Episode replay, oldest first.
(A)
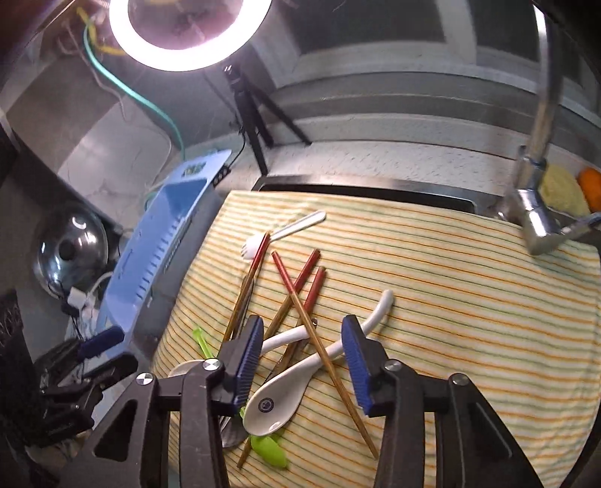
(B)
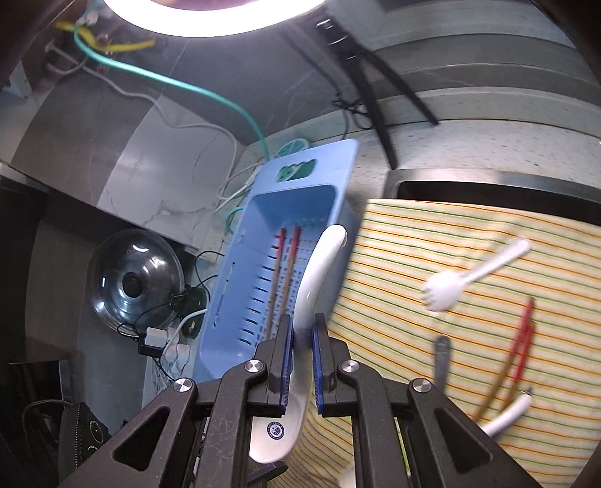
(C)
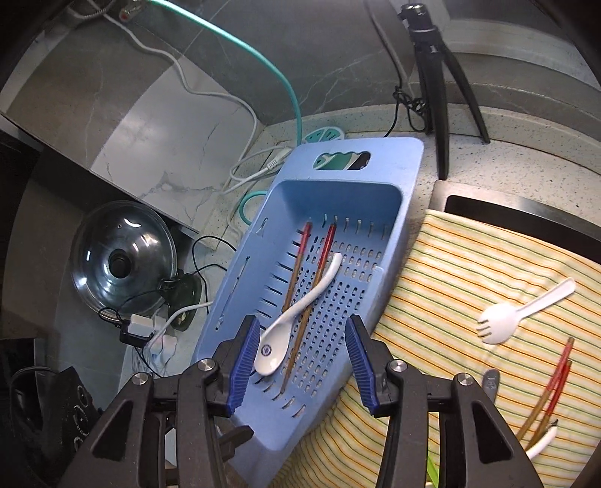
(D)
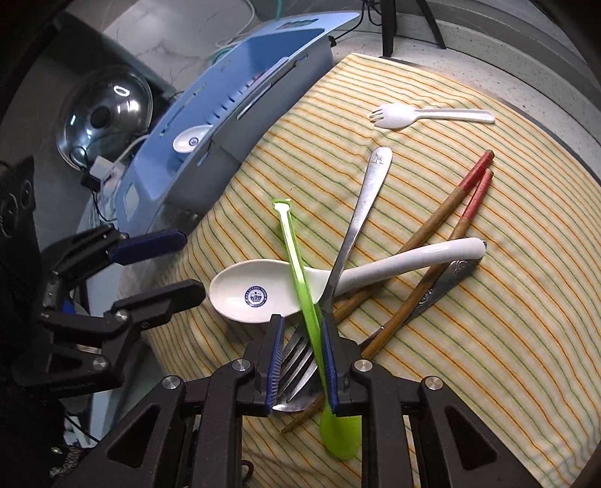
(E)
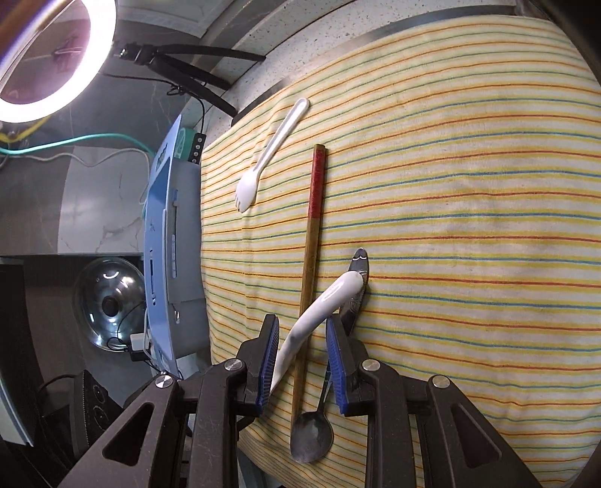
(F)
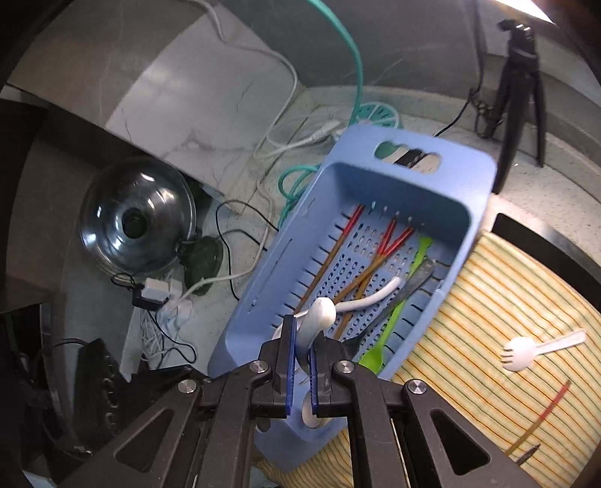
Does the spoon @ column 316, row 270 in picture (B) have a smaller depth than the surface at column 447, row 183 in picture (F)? Yep
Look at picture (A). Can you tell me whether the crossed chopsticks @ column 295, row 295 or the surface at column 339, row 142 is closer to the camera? crossed chopsticks @ column 295, row 295
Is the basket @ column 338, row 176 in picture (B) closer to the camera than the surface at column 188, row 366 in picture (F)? Nope
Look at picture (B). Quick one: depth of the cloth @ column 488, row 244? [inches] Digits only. 5.8
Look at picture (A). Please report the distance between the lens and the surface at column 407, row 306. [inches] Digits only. 6.9
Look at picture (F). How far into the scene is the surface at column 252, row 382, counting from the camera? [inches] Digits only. 2.9
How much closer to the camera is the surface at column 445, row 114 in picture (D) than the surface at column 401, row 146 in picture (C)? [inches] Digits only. 2.4
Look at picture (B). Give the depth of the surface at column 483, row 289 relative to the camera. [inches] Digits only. 5.6
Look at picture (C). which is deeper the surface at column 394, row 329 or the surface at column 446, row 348 surface at column 394, row 329
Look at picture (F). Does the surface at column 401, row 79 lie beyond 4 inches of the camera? Yep
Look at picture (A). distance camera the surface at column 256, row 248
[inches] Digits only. 10.6
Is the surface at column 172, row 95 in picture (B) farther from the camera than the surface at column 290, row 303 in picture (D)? Yep
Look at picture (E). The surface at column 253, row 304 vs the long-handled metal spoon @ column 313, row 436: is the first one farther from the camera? Yep
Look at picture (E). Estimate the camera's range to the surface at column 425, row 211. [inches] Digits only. 3.6
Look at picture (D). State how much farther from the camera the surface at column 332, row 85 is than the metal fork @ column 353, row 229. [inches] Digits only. 1.6
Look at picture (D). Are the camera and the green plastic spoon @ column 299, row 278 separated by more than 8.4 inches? Nope
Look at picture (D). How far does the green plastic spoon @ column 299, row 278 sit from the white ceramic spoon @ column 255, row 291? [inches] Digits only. 1.3
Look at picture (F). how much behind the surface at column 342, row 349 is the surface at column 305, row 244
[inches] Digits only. 7.3
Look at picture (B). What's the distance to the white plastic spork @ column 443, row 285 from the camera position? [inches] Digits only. 6.5
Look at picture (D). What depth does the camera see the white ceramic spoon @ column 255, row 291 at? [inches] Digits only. 5.9
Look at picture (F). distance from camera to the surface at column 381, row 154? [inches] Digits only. 8.4
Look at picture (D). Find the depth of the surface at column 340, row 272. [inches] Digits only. 5.2
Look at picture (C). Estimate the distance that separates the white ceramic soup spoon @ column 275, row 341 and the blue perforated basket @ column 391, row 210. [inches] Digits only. 7.9
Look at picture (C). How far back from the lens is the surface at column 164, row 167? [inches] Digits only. 14.0
